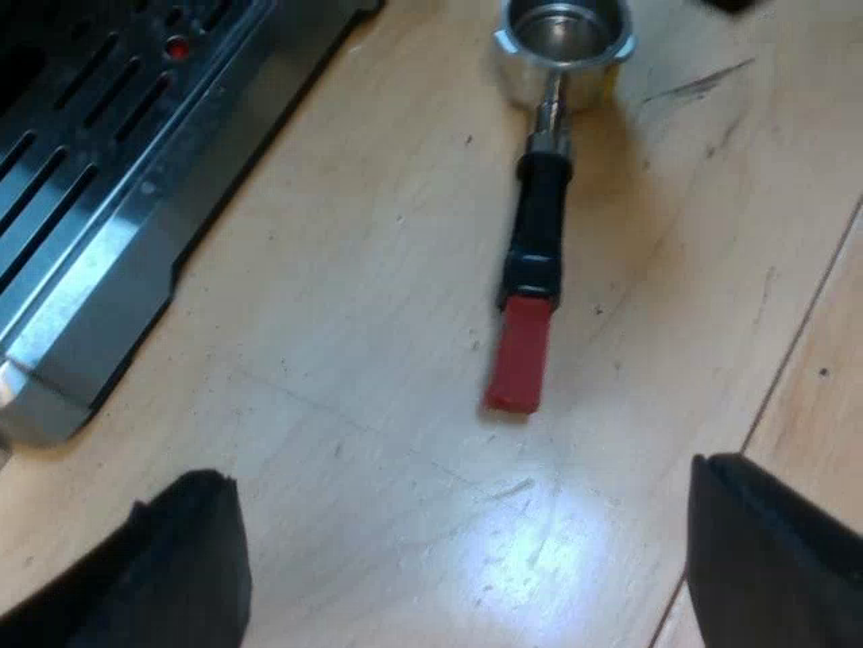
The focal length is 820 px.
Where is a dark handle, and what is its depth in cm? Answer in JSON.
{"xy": [534, 257], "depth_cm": 34.0}
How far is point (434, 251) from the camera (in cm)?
37.2
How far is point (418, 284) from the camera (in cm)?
36.6
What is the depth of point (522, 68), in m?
0.36
